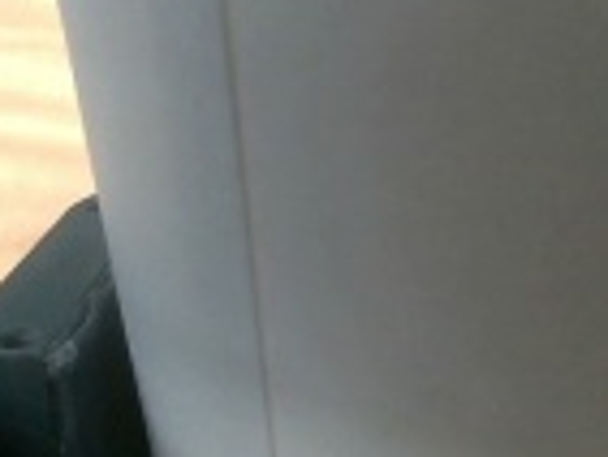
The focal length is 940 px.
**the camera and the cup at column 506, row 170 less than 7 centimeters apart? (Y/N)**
Y

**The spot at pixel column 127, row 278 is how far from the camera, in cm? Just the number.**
6.8

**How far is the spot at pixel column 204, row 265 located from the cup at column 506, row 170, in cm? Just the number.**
2.0

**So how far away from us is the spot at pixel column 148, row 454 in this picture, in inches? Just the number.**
3.4

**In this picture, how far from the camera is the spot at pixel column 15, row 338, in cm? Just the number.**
7.4

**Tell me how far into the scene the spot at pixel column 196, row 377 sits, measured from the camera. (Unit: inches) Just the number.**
2.5

